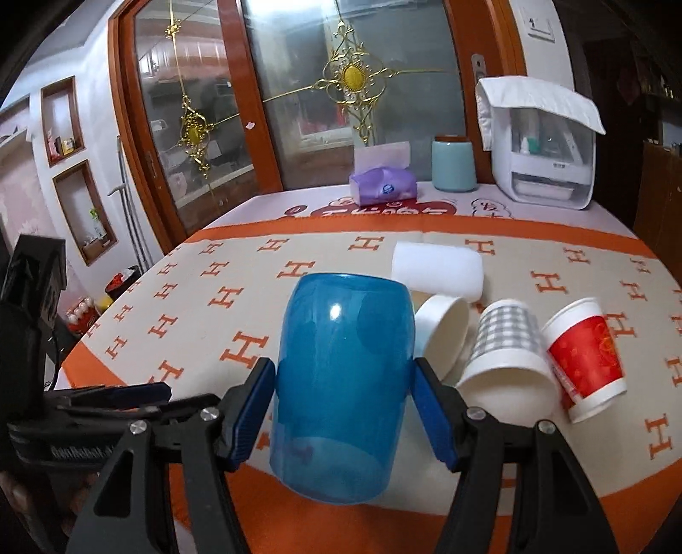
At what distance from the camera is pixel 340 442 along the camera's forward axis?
9.2 centimetres

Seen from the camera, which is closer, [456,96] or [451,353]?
[451,353]

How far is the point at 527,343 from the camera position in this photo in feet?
0.41

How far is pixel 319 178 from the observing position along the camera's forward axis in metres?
0.78

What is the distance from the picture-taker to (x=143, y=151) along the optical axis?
861 mm

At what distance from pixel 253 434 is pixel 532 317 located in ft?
0.62

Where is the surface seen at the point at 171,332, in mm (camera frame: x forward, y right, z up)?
(298, -231, -52)

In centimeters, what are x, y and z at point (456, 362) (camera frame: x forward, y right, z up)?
(19.9, 9.6, -5.8)

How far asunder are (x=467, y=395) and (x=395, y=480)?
2.85 inches

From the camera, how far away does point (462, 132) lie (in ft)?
1.83

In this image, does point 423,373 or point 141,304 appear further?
point 141,304

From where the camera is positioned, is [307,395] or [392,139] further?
[392,139]

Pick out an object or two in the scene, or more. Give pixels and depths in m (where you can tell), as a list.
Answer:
- red cup [584, 358]
- tissue pack [382, 186]: 0.510 m
- translucent blue plastic cup [343, 384]: 0.096 m
- white cup [439, 271]: 0.227 m
- checked cup [507, 354]: 0.121 m

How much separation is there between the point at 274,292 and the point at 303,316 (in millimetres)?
233

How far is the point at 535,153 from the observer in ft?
1.21

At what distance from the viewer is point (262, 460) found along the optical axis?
0.518 ft

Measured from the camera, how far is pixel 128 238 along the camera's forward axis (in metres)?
1.14

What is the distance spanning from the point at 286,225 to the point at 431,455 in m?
0.48
